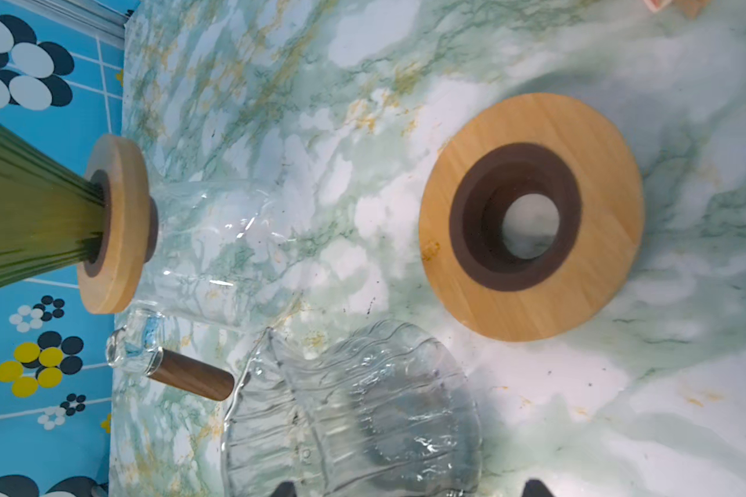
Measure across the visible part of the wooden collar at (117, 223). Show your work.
Physical size ~ 9.2 cm
Opposite edges: (110, 313), (125, 139)
Size in pixels = sqrt((125 - 110)**2 + (313 - 139)**2) = 175 px
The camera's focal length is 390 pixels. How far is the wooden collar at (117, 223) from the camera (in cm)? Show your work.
Distance from the camera = focal length * physical size / size in pixels = 390 * 9.2 / 175 = 20.5 cm
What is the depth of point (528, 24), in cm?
19.5
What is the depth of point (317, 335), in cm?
28.8
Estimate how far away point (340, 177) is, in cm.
27.9
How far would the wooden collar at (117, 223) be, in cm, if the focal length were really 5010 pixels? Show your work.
Distance from the camera = focal length * physical size / size in pixels = 5010 * 9.2 / 175 = 263.4 cm
